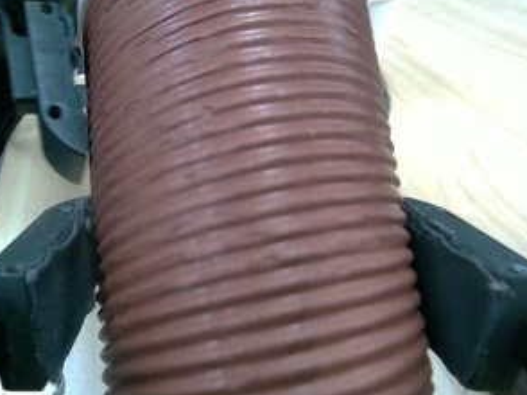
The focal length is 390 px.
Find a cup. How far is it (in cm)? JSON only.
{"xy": [242, 207], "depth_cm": 6.3}
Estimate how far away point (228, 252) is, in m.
0.06
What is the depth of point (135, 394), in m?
0.07
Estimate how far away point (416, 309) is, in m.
0.07
